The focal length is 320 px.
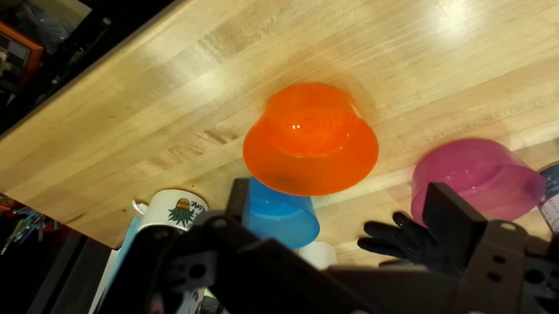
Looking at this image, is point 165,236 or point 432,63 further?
point 432,63

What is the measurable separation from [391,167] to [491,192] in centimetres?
11.5

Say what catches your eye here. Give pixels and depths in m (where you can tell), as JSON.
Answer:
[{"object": "table", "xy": [131, 121], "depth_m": 0.329}, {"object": "pink bowl", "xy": [478, 174]}, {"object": "nearby orange bowl", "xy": [310, 138], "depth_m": 0.329}, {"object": "blue bowl", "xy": [282, 216], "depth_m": 0.441}, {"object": "white pot", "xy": [174, 208], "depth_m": 0.392}]

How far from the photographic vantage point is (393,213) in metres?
0.426

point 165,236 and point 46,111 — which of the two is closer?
point 165,236

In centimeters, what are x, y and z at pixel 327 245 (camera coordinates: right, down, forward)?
(7.4, 13.8, 49.7)

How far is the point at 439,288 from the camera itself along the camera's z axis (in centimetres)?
8.7

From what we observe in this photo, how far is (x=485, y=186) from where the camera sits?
1.182 ft

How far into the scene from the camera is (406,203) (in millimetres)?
409

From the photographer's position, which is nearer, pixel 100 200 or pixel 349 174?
pixel 349 174

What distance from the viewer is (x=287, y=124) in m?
0.318

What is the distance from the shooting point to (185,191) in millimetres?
414

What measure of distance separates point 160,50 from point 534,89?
0.320 meters

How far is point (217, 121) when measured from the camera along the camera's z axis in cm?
32.3

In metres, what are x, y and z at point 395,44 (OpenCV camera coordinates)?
(0.091, -0.089, 0.253)

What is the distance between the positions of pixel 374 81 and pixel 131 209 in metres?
0.374

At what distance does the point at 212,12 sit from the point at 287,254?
0.211 m

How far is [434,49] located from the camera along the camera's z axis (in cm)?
25.4
